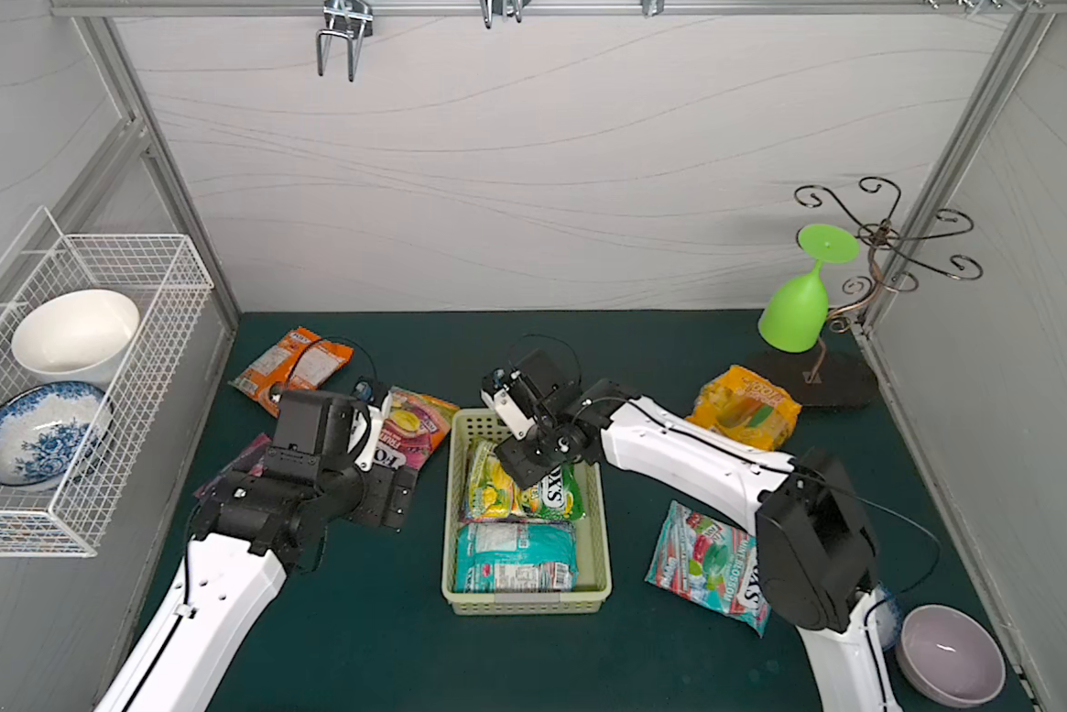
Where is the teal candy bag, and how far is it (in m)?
(488, 555), 0.906 m
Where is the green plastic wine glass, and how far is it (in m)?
(794, 318), 0.926 m
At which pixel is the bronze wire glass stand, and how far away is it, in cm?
(815, 377), 113.4 cm
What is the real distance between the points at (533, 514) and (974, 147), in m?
0.85
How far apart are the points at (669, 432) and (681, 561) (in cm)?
35.8
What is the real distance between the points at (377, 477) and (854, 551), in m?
0.45
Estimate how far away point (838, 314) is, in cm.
101.9
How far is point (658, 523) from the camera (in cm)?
95.8
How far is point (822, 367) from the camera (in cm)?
111.4
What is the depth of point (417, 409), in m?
1.09
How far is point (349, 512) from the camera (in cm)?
65.6
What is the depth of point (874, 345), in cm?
127.8
